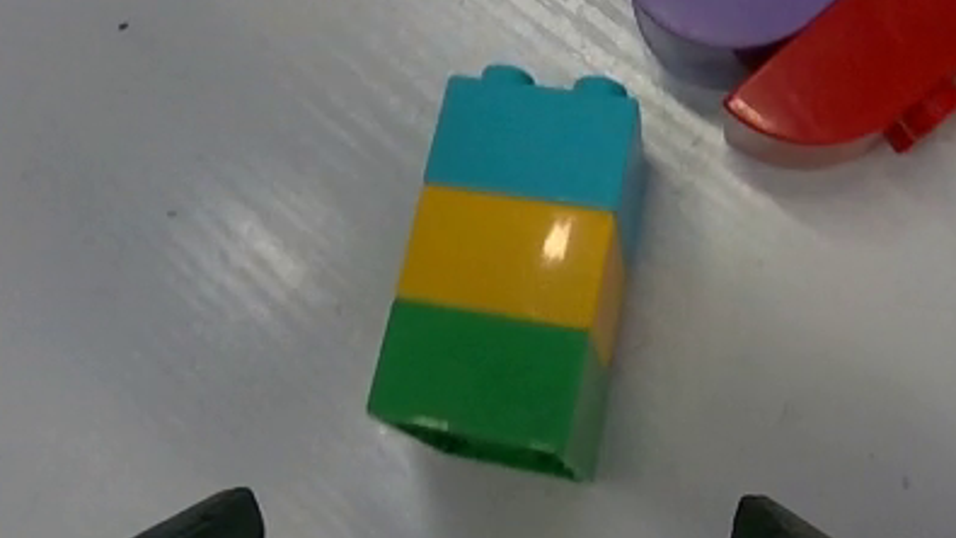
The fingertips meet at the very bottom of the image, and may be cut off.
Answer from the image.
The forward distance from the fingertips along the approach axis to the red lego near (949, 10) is 4.6 centimetres.
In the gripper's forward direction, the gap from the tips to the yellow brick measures 2.7 centimetres.
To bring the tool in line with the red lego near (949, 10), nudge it right.
